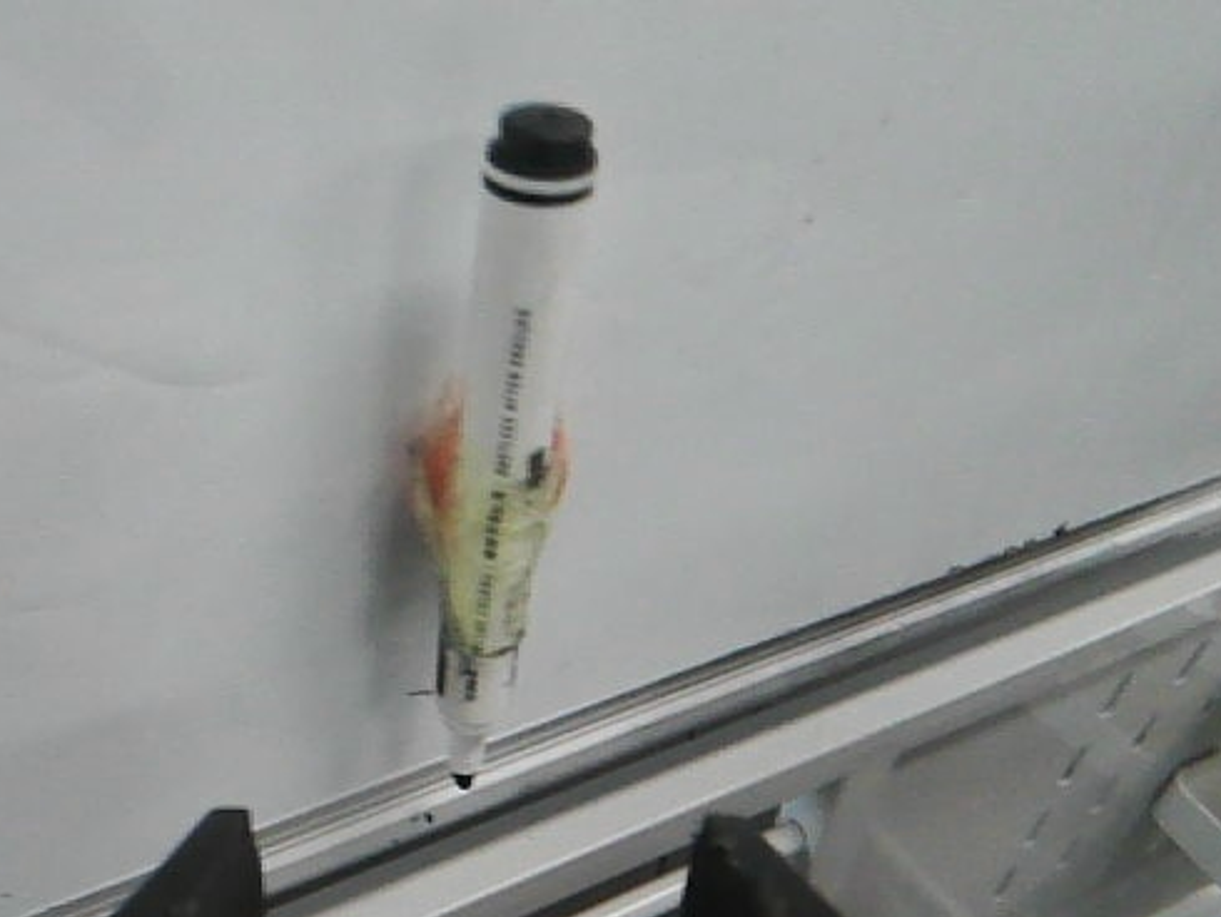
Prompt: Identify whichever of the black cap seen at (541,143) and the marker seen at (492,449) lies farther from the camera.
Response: The marker

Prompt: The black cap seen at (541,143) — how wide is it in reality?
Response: 1.3 centimeters

